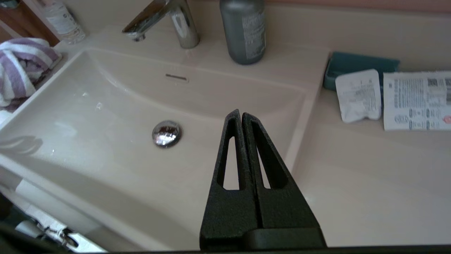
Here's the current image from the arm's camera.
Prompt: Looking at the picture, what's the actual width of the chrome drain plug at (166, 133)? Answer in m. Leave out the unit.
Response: 0.071

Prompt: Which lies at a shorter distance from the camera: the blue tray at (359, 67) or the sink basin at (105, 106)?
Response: blue tray

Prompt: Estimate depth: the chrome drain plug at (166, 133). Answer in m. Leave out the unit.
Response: 0.520

